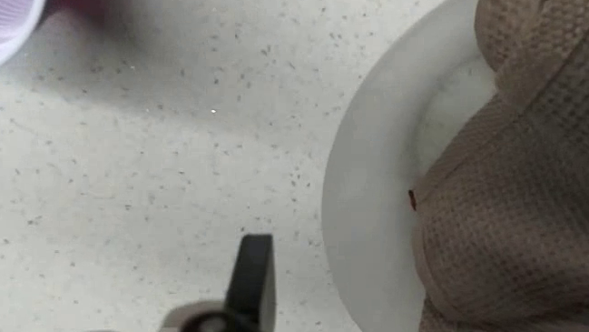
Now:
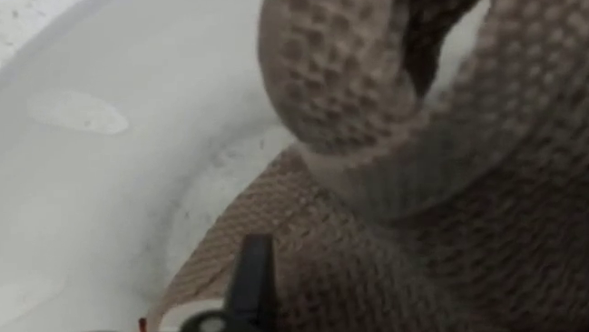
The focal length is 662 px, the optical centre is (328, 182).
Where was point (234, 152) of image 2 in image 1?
[453, 81]
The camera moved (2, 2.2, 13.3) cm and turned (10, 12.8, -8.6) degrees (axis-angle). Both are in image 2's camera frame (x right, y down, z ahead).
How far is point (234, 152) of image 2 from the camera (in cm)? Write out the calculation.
Same point in image 1: (453, 81)
Lens distortion: small
Corrected for the turn = (453, 81) rotated by (-10, -12.8, 8.6) degrees = (308, 206)
Disparity in x = 308 - 234 = 74 px
Pixels from centre = 308 - 328 = -20 px
Depth = (focal length * move right - pixels from centre * move ahead) / disparity = (662 * 2 - (-20) * 13.3) / 74 = (1324 - (-266)) / 74 = 1590 / 74 = 21.5 cm
